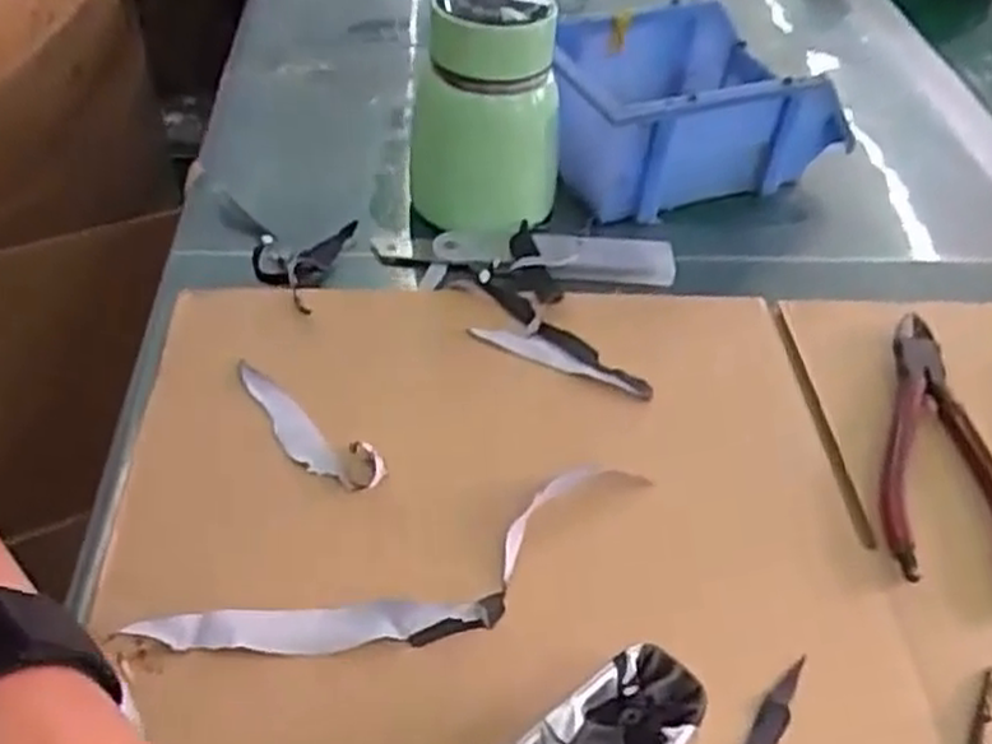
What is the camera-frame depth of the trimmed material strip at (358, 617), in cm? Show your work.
Edges: (169, 648), (651, 481)
Real size parallel to the image plane ≈ 18.7 cm
Size in pixels = √((651 − 169)² + (648 − 481)²) = 510 px
Focal length ≈ 930 px
Distance from the camera = focal length × real size / size in pixels = 930 × 18.7 / 510 = 34.1 cm
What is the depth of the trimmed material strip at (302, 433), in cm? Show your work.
Edges: (238, 373), (386, 472)
Real size parallel to the image plane ≈ 7.5 cm
Size in pixels = √((386 − 238)² + (472 − 373)²) = 178 px
Distance from the camera = focal length × real size / size in pixels = 930 × 7.5 / 178 = 39.2 cm
